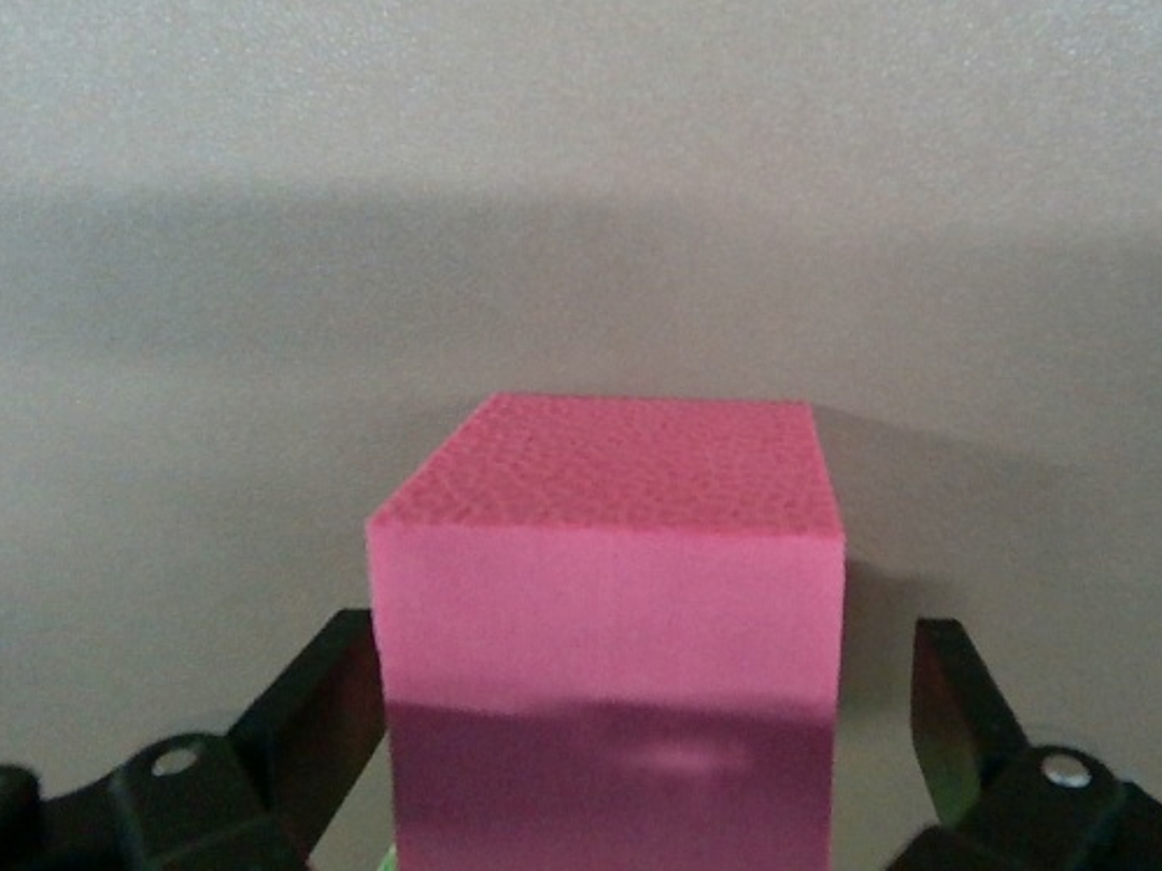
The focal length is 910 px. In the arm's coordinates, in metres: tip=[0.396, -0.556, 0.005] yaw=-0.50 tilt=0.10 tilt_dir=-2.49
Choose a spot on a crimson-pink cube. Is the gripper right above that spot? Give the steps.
Crimson-pink cube: at (611, 548)
Going straight down, the gripper lands at: (651, 663)
Error right in the image ≈ 0.001 m
Error up in the image ≈ 0.044 m
Image right, in the arm's axes = (cos(yaw), sin(yaw)) = (cos(-0.50), sin(-0.50)) = (0.878, -0.479)
Image up, in the arm's axes = (-sin(yaw), cos(yaw)) = (0.479, 0.878)
Move = error right × image right + error up × image up = 0.001 × (0.878, -0.479) + 0.044 × (0.479, 0.878) = (0.022, 0.038) m
New position = tip + move = (0.396, -0.556) + (0.022, 0.038) = (0.418, -0.518) m
Length of the move = √(0.022² + 0.038²) = 0.044 m
Lined up (within 0.02 m)? 0.044 ≥ 0.02, so no
